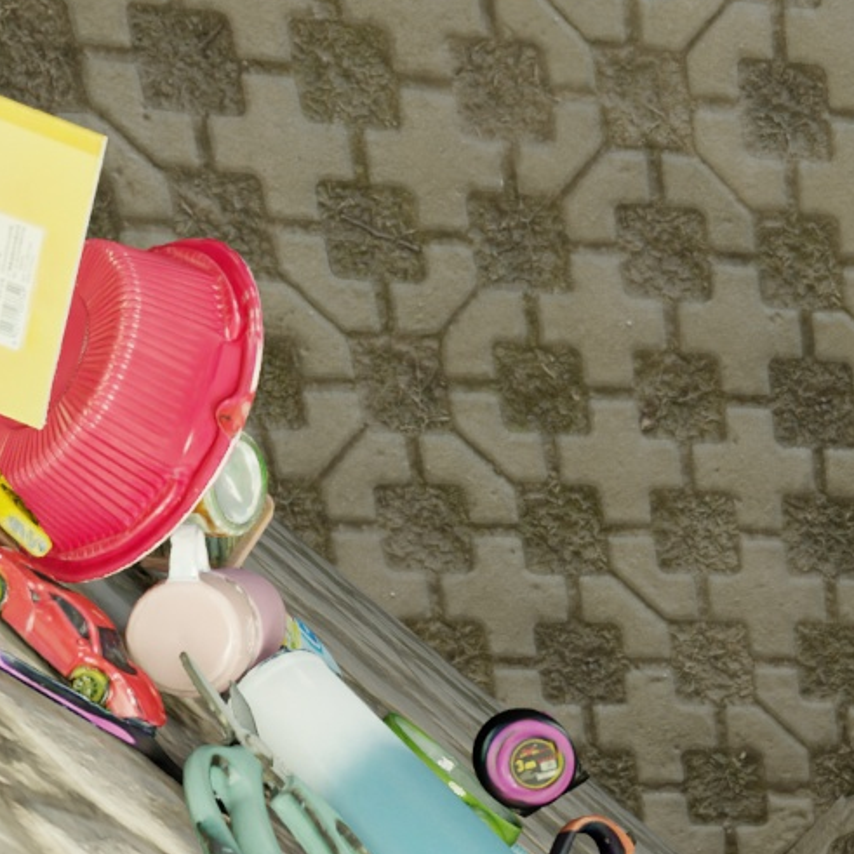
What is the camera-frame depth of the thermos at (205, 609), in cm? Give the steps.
Edges: (170, 538), (285, 632)
Actual span parallel to the image plane ≈ 7.9 cm
Span in the image = √((285 - 170)² + (632 - 538)²) = 149 px
Focal length ≈ 1600 px
Depth = focal length · actual span / span in the image = 1600 · 7.9 / 149 = 84.8 cm
